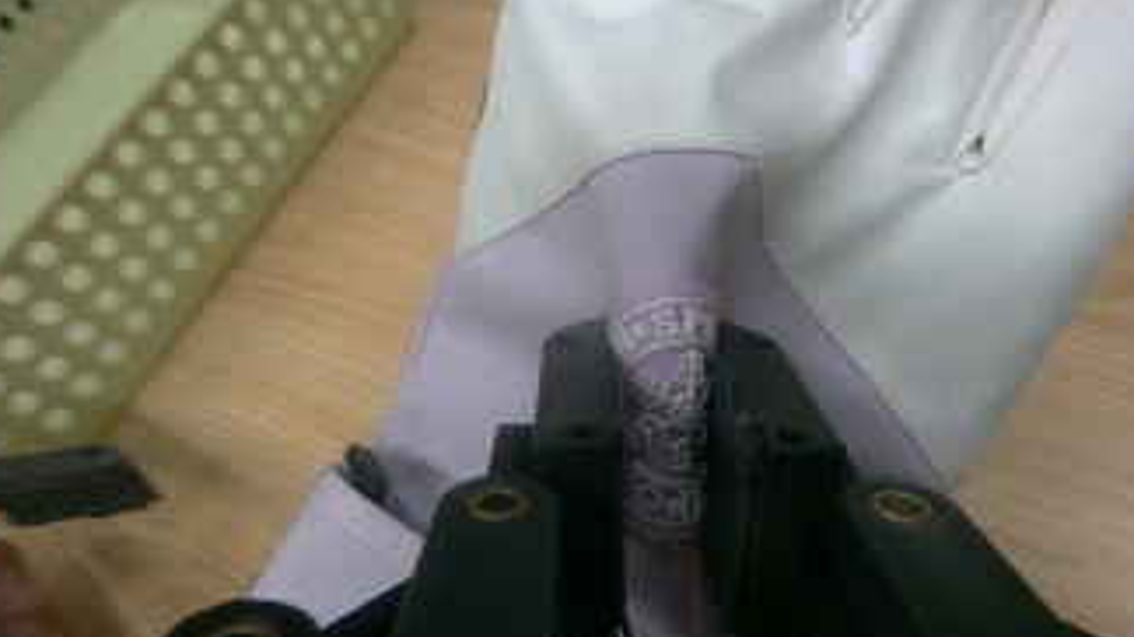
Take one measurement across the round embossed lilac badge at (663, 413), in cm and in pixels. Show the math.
True span ≈ 3.0 cm
Endpoints: (663, 285), (663, 530)
Span in the image = 530 - 285 = 245 px
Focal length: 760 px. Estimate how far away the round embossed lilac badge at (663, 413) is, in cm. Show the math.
Distance from the camera = focal length × true span / span in the image = 760 × 3.0 / 245 = 9.3 cm
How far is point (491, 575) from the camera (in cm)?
6.1
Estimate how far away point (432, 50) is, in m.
0.36
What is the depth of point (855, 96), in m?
0.09
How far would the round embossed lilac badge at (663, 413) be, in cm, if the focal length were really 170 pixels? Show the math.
Distance from the camera = focal length × true span / span in the image = 170 × 3.0 / 245 = 2.1 cm
